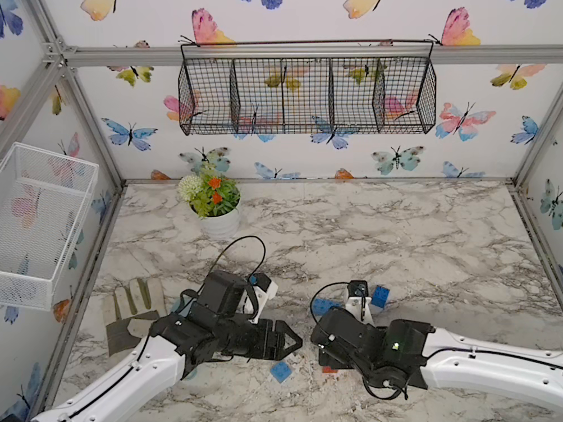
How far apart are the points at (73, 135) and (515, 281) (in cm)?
114.8
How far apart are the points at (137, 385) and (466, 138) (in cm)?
101.7
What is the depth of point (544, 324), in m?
0.953
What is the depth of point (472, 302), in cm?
98.8
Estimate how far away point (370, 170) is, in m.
1.249
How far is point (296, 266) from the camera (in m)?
1.048
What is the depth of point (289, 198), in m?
1.192
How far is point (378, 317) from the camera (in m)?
0.956
